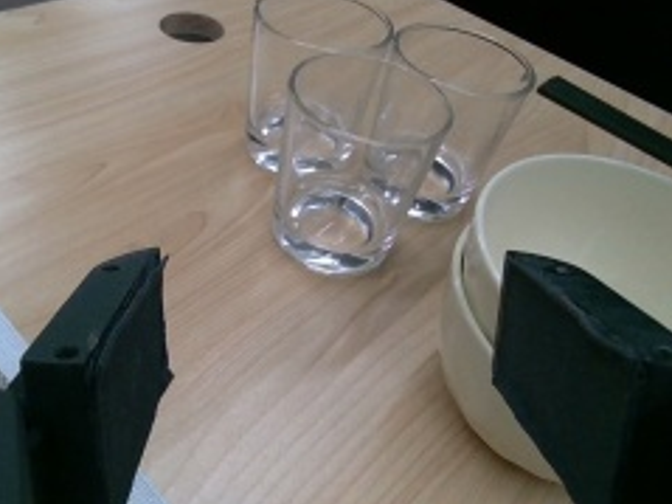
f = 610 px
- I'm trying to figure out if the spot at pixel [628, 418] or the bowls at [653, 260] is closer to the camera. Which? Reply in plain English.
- Checking the spot at pixel [628, 418] against the bowls at [653, 260], the one with less depth is the spot at pixel [628, 418].
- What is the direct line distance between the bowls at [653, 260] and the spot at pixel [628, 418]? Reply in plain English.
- Taking depth into account, the bowls at [653, 260] and the spot at pixel [628, 418] are 22 cm apart.
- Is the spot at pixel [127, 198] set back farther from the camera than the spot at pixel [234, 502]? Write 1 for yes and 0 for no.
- 1
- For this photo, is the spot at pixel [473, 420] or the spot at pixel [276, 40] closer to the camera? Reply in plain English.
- Between the spot at pixel [473, 420] and the spot at pixel [276, 40], the one closer to the camera is the spot at pixel [473, 420].
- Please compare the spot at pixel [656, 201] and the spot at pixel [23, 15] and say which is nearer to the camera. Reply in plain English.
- Looking at the spot at pixel [656, 201] and the spot at pixel [23, 15], the camera sits closer to the spot at pixel [656, 201].
